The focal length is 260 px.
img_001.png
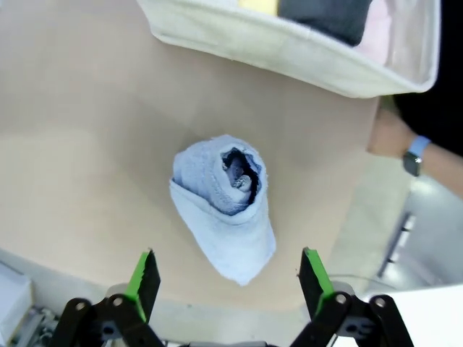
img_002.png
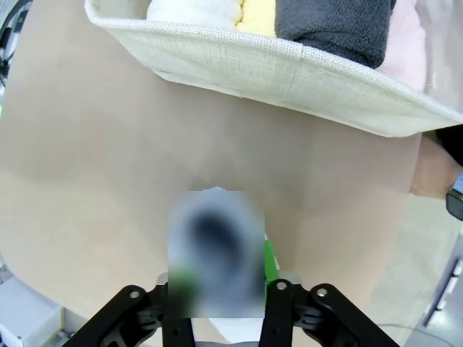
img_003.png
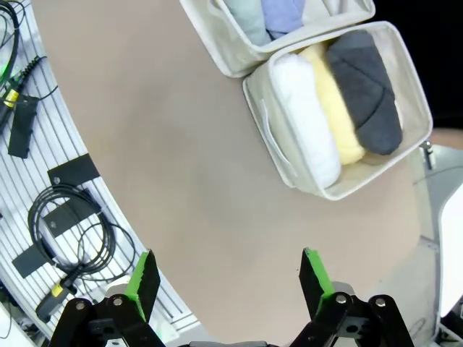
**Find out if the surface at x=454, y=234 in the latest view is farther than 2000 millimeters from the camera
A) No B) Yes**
A

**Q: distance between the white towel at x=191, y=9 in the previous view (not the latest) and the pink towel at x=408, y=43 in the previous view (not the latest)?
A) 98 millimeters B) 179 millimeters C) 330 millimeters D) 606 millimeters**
B

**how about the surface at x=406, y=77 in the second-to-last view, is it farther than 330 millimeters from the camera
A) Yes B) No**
B

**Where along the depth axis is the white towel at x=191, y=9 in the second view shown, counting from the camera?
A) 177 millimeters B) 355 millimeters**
A

